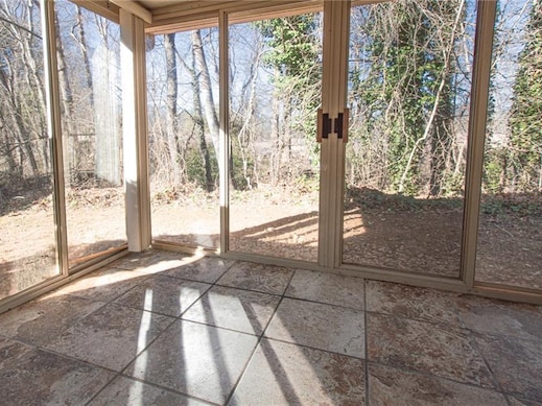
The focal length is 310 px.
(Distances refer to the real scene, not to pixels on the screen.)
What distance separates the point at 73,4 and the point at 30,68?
0.64m

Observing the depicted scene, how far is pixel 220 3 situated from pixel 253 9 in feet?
0.92

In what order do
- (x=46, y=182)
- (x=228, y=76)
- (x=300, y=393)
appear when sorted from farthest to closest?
1. (x=228, y=76)
2. (x=46, y=182)
3. (x=300, y=393)

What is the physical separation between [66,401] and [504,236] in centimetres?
264

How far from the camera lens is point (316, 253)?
102 inches

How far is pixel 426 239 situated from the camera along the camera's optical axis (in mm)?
2343

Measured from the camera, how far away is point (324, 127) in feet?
7.79

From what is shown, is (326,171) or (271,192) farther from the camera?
(271,192)

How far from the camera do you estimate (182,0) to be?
2.53 meters

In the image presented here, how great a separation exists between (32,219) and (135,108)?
1.26m

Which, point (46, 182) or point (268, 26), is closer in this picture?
point (46, 182)

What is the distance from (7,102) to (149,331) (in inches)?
62.8

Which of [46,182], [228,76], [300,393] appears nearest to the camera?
[300,393]

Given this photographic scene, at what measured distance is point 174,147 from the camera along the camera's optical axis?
2840 mm

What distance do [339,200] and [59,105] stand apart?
2130mm

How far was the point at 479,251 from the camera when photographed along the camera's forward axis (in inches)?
86.5

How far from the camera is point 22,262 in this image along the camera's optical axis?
1.94 meters

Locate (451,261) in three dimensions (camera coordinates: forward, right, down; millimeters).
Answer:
(2289, 1313, 426)

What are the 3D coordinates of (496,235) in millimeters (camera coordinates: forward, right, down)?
(2164, 1543, 222)

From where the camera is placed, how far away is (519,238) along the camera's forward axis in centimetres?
213

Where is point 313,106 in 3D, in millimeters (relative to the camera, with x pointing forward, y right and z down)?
(2554, 350, -795)

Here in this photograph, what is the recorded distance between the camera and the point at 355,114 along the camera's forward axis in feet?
7.61

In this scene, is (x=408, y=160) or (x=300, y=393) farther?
(x=408, y=160)
